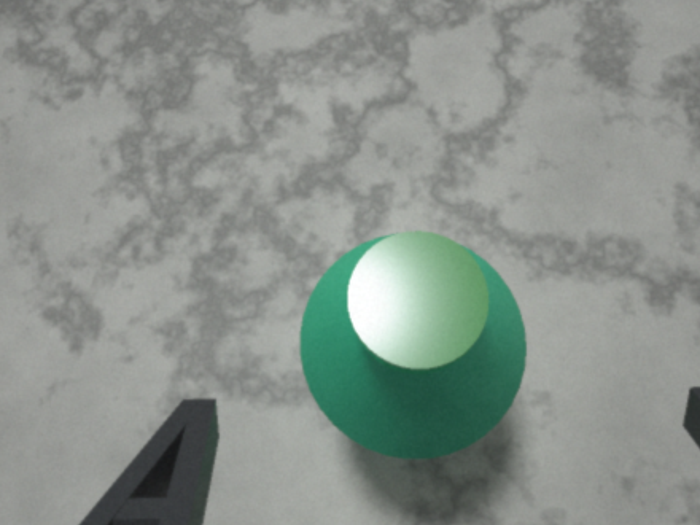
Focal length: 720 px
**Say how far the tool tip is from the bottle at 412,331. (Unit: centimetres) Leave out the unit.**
4.5

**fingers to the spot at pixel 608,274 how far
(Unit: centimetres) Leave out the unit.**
29.0

